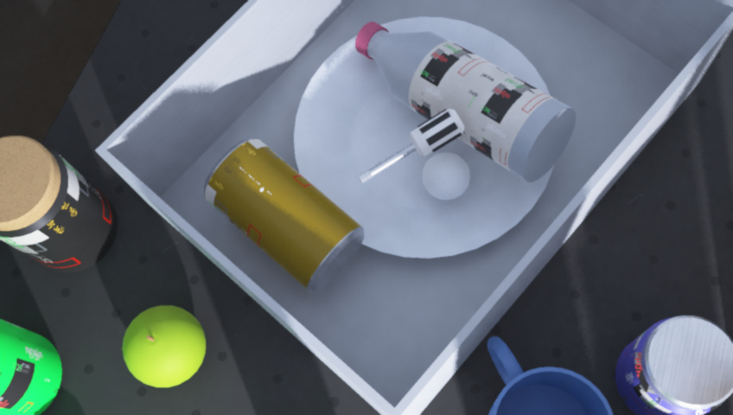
Q: Give the 3D distance separating the ball seen at (x=446, y=175) and the can seen at (x=283, y=213).
A: 0.138 m.
Q: How far would I have to move to get from the bottle seen at (x=475, y=96) to the mug seen at (x=542, y=388) in a straight line?
A: 0.235 m.
Q: Distance between the spot at pixel (x=371, y=288) and the spot at pixel (x=217, y=128) please
A: 0.199 m.
Q: How long would a straight line from the spot at pixel (x=301, y=404) to the spot at pixel (x=285, y=230) be?
A: 0.145 m.
